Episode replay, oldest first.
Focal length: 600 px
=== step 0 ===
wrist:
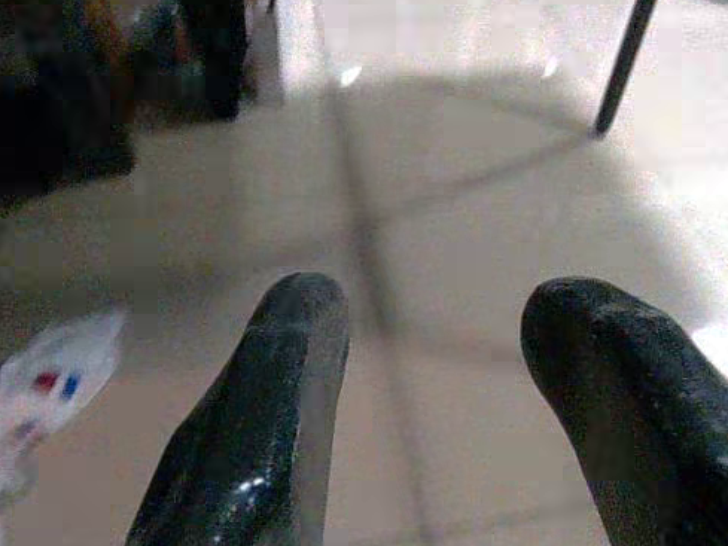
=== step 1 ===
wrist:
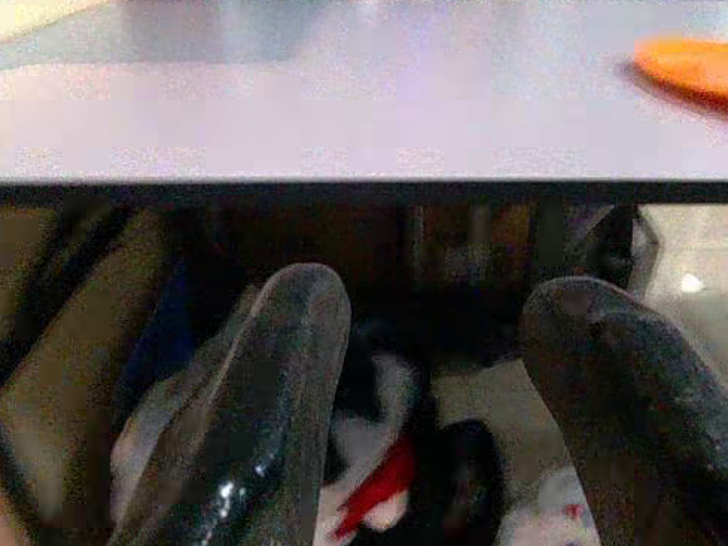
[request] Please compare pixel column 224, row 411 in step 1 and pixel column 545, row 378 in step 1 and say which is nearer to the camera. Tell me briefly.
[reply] Pixel column 224, row 411 in step 1 is closer to the camera.
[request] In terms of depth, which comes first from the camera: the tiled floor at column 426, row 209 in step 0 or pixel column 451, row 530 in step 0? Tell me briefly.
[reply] That would be pixel column 451, row 530 in step 0.
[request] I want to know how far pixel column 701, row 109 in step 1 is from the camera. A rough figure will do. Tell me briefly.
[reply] Its depth is about 0.42 m.
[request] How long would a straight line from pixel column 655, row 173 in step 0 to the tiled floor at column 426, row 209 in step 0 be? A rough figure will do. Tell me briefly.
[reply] Roughly 0.39 m.
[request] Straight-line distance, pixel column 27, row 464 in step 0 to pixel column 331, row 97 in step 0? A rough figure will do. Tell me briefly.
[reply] I get 0.75 m.
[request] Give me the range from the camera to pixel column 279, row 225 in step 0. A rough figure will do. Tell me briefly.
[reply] 0.91 m, roughly.
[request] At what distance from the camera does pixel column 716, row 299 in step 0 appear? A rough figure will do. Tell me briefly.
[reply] Pixel column 716, row 299 in step 0 sits about 0.82 m away.
